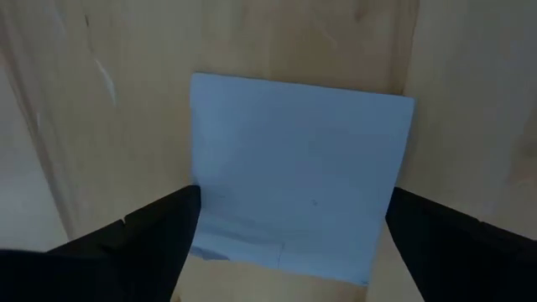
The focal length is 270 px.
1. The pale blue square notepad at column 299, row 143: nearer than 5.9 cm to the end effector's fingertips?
yep
